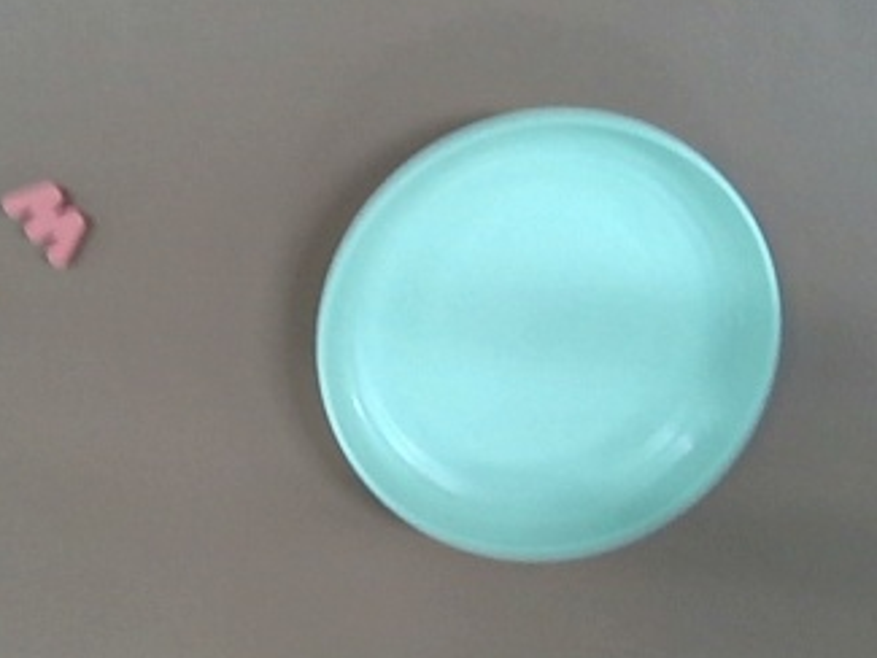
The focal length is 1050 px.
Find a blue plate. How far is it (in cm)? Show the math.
Pixel: (551, 324)
Opposite edges: (319, 334), (778, 334)
Apparent size = 778 − 319 = 459 px
Real size ≈ 19.7 cm
Depth = focal length × real size ÷ apparent size = 1050 × 19.7 ÷ 459 = 45.1 cm
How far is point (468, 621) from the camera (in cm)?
51.7
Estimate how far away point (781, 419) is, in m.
0.485
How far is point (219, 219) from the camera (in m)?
0.453
